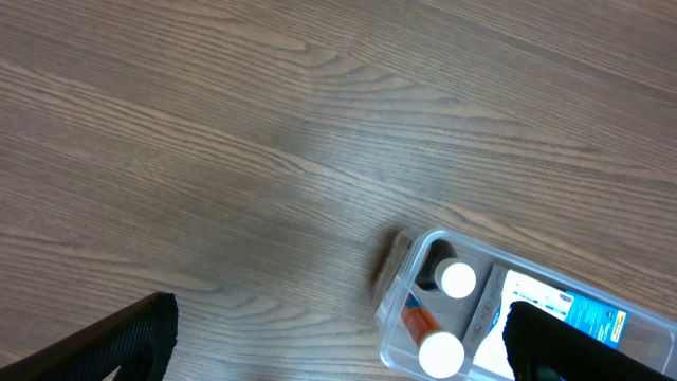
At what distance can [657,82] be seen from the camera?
1.384 feet

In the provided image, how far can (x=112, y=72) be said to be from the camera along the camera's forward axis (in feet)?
1.17

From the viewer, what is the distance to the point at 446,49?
0.39 metres

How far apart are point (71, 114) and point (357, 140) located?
300 mm

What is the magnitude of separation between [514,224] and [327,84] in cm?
27.4

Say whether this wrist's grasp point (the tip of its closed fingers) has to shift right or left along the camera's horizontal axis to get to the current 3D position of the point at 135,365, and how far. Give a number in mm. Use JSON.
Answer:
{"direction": "left", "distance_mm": 48}

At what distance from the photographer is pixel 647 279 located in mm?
428

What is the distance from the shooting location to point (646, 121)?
16.62 inches

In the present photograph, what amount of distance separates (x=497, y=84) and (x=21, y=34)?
512 millimetres

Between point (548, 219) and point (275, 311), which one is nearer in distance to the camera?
point (275, 311)

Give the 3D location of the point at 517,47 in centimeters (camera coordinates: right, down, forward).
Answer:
(20.9, -17.0, 40.2)

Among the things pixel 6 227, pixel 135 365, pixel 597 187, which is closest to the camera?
pixel 135 365

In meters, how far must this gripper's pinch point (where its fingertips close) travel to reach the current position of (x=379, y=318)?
0.30

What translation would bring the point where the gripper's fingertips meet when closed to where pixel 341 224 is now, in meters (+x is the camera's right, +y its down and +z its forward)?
(0.002, 0.003, 0.290)

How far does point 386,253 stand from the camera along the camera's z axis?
0.39 metres

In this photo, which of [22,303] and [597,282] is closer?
[22,303]

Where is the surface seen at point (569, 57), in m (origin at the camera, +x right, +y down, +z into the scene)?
(0.276, -0.161, 0.409)

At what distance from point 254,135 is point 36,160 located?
0.22 metres

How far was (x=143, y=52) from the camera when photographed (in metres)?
0.36

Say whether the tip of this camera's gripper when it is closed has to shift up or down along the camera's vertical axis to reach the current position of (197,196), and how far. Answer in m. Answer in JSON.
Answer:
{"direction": "up", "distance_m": 0.029}

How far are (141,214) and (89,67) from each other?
0.16 meters

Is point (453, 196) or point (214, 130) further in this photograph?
point (453, 196)

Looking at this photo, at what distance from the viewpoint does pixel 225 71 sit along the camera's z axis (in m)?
0.37

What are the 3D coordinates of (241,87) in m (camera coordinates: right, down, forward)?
(-0.107, -0.113, 0.370)

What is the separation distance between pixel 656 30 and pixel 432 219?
1.202 ft

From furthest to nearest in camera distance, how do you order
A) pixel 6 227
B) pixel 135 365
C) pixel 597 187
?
pixel 597 187 > pixel 6 227 > pixel 135 365

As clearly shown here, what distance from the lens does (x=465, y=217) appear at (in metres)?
0.40
